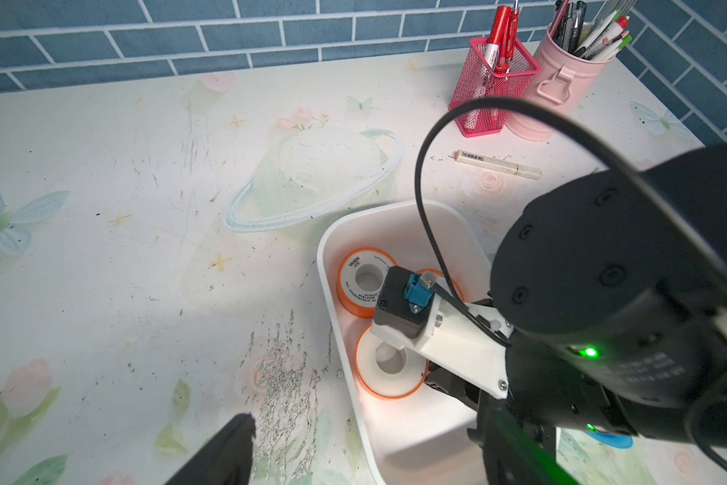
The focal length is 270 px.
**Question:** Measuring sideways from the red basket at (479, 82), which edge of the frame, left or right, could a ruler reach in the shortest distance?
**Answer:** Right

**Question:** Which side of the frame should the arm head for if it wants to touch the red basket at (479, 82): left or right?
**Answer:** Right

